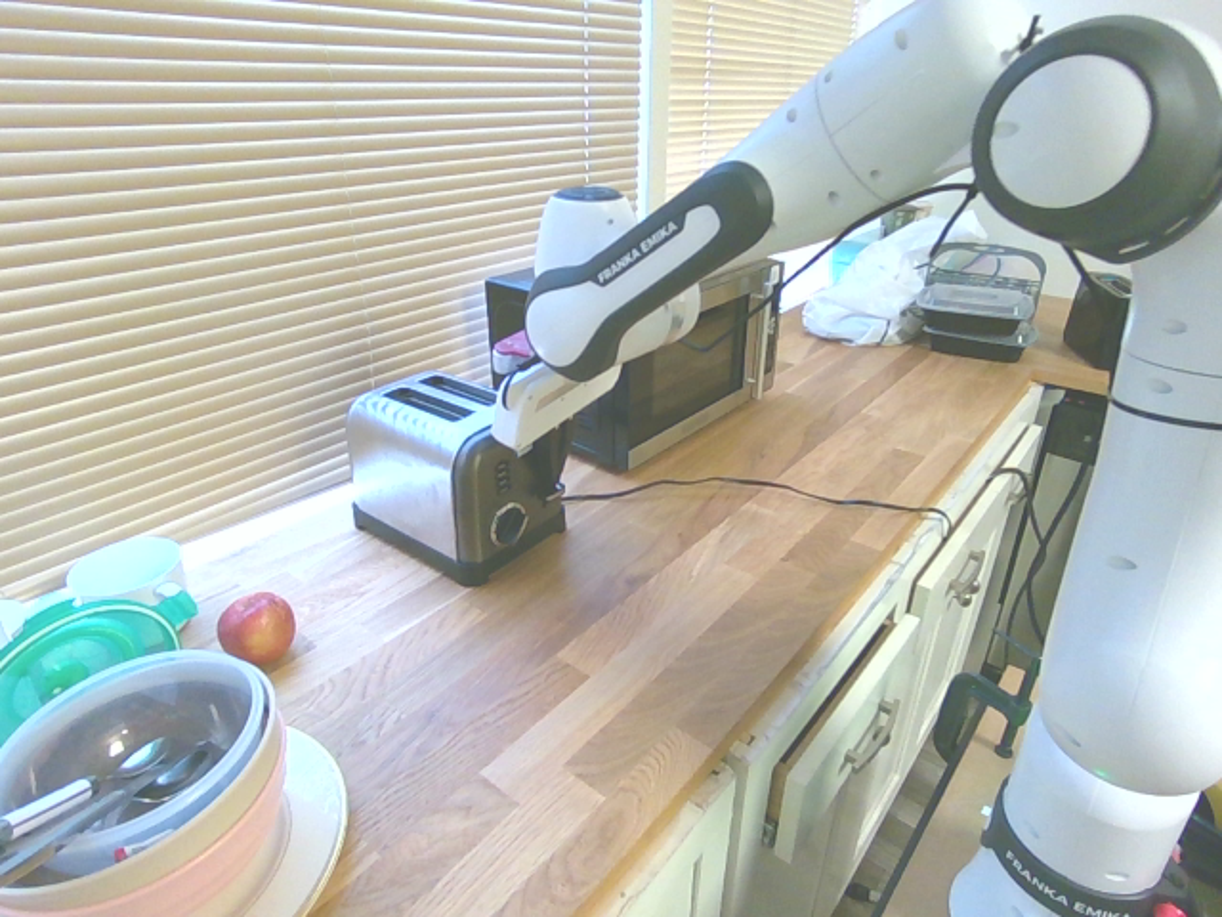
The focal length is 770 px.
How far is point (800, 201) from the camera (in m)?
0.54
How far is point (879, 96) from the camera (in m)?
0.48
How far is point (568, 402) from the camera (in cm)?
85.2
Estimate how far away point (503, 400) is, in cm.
77.5
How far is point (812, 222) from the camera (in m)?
0.55
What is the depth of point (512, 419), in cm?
78.5
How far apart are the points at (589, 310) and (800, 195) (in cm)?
18.7
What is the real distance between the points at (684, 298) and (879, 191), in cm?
22.5
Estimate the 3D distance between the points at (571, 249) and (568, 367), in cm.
13.6
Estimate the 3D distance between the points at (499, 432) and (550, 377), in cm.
7.8
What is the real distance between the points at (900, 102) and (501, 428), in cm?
47.5
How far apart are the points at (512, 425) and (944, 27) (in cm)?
49.8
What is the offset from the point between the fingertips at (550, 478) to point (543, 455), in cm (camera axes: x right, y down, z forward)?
-0.7, -2.8, -3.1
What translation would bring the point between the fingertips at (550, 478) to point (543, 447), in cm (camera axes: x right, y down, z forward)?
-0.6, -3.7, -4.0
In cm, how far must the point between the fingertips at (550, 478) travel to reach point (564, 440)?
6.2
